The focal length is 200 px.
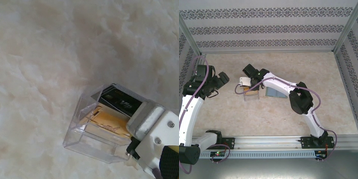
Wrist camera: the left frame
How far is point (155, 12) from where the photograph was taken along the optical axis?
0.48 m

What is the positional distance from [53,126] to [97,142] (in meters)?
0.09

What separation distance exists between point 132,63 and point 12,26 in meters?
0.25

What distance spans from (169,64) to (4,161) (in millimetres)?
403

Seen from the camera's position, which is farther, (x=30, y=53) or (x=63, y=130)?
(x=63, y=130)

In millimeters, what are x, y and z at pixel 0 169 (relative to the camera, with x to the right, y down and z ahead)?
(-136, 123, 296)

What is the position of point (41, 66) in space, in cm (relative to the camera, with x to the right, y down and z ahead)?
(-8.2, -4.0, 33.7)

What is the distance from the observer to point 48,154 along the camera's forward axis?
13.17 inches

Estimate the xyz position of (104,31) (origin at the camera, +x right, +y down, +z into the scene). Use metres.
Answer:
(0.029, -0.116, 0.405)

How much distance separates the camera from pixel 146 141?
20.3cm

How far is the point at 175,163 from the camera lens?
90 millimetres

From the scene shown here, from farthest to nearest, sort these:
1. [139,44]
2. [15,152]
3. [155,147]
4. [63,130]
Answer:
[139,44]
[63,130]
[15,152]
[155,147]

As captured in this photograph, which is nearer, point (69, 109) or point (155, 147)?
point (155, 147)

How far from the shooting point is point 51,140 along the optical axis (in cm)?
33.8

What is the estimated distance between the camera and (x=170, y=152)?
0.09m

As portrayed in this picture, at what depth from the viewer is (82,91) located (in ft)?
1.23

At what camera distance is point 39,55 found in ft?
1.10

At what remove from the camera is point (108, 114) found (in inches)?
12.75

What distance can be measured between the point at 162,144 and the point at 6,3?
30.4cm

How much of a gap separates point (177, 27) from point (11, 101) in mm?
426

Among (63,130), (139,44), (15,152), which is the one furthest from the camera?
(139,44)

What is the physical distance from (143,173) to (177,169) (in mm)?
377

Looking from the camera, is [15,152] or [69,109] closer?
[15,152]
